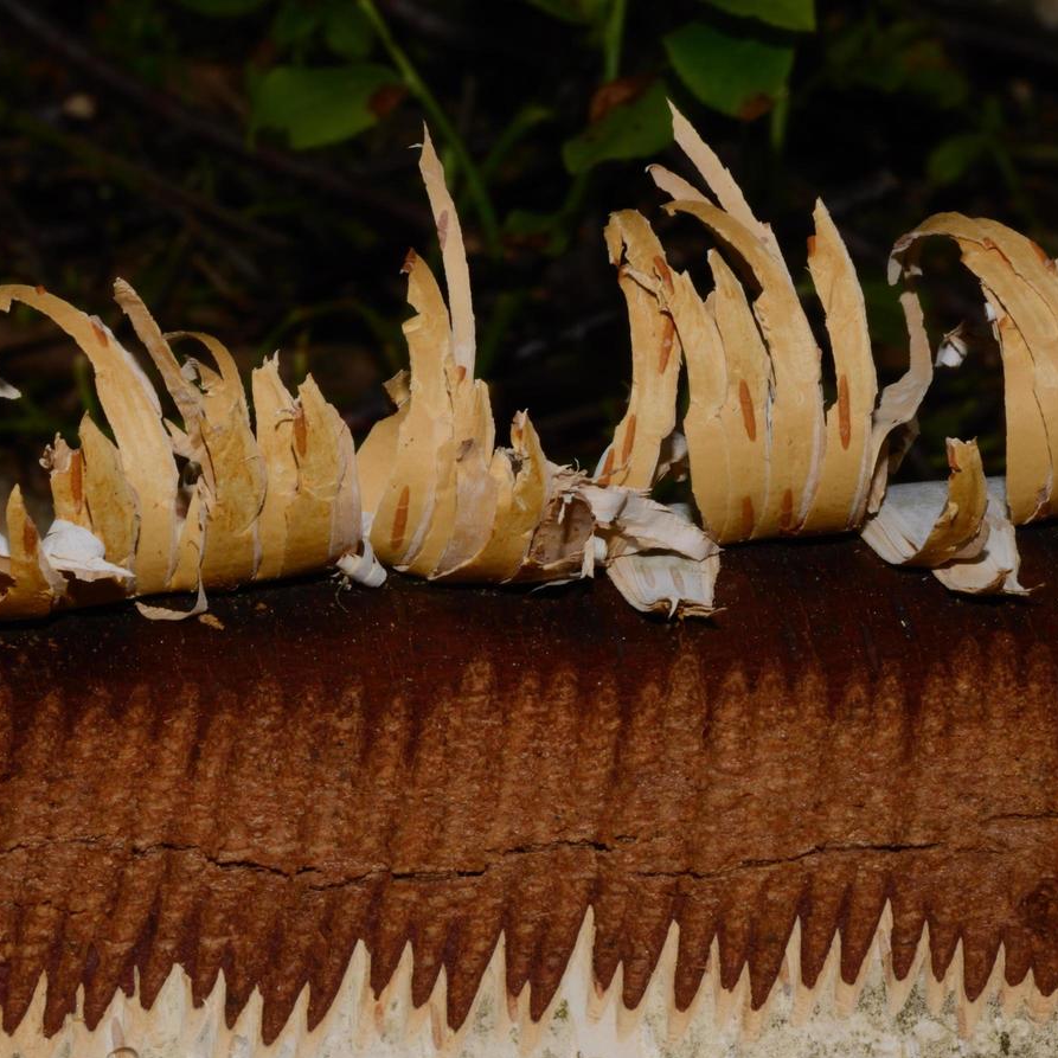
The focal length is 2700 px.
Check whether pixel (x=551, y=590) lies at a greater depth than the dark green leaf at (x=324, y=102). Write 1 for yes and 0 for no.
0
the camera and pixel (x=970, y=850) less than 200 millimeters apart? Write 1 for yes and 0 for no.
0
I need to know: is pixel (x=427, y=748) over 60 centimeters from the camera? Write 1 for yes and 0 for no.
0
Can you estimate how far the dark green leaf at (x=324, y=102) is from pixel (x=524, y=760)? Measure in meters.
0.226 meters
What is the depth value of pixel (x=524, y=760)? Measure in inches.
15.5 inches
